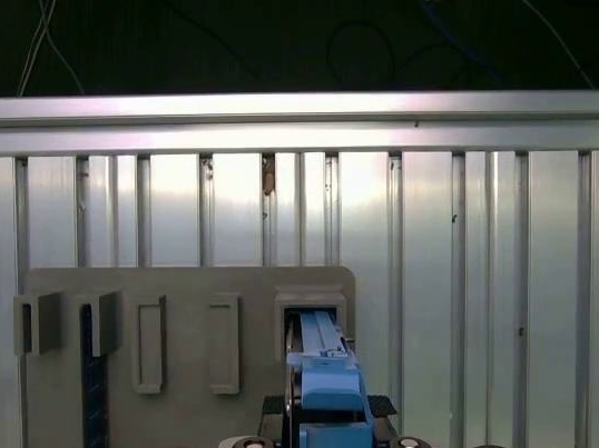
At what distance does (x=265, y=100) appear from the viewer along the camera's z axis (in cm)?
28.2

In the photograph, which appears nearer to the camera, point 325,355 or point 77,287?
point 325,355

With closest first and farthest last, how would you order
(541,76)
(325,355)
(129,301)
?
(325,355)
(129,301)
(541,76)

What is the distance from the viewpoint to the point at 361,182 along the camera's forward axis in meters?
0.282

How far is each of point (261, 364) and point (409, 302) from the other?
0.331 ft

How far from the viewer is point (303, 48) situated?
3.656 ft

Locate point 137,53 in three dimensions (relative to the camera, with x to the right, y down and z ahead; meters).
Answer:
(-0.409, -0.430, 1.127)

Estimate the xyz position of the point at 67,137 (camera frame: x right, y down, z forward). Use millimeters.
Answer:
(-150, -56, 284)

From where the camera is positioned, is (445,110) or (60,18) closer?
(445,110)

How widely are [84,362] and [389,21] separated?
109.6cm

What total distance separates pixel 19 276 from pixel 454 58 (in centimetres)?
109.9

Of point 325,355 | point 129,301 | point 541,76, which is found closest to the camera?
point 325,355

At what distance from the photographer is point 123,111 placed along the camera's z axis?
0.927 ft

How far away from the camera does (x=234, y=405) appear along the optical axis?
26.9cm

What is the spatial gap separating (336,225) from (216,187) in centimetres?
8.0

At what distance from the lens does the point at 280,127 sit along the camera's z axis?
0.284 m

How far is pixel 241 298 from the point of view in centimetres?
27.1

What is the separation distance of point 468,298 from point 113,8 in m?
1.189

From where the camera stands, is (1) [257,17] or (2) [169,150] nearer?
(2) [169,150]

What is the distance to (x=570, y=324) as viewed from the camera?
0.278m

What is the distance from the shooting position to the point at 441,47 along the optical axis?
1112mm

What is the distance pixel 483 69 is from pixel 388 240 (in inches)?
39.53

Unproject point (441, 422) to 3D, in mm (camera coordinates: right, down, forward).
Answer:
(91, 128, 276)
